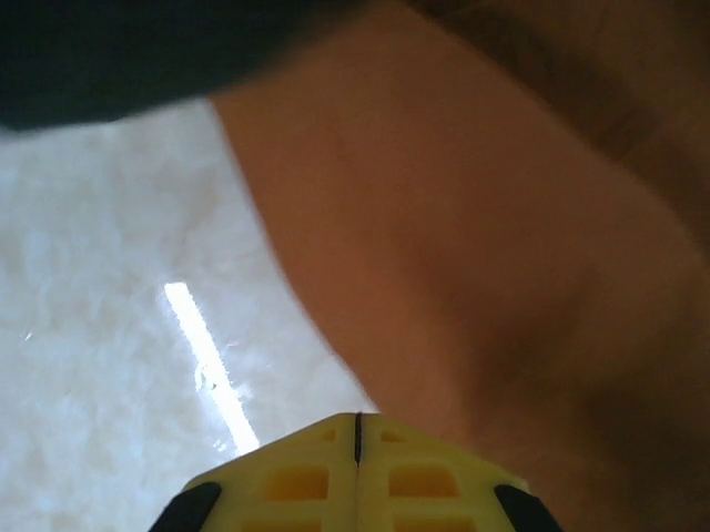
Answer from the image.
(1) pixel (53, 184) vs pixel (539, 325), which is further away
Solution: pixel (53, 184)
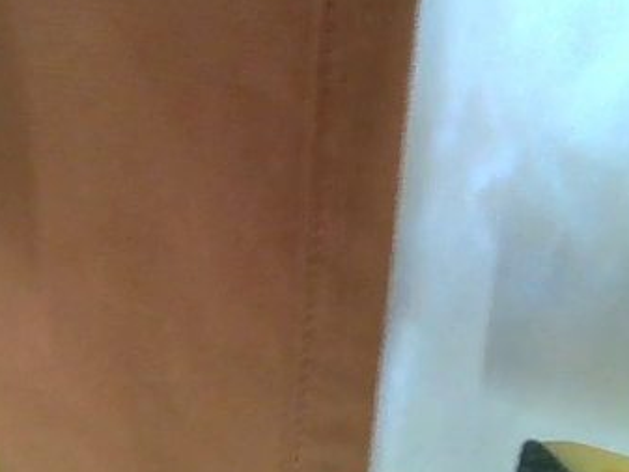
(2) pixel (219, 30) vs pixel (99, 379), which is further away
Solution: pixel (99, 379)
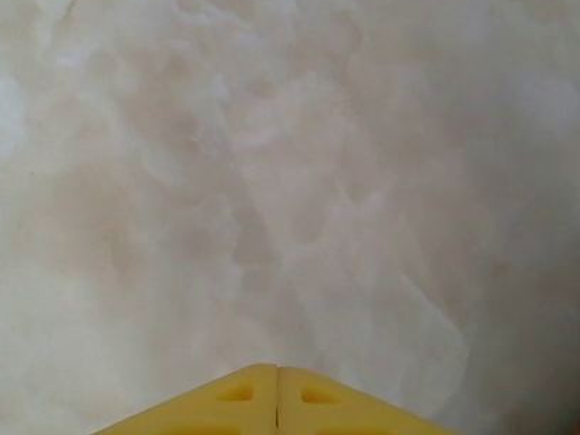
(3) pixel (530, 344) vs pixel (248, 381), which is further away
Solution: pixel (530, 344)
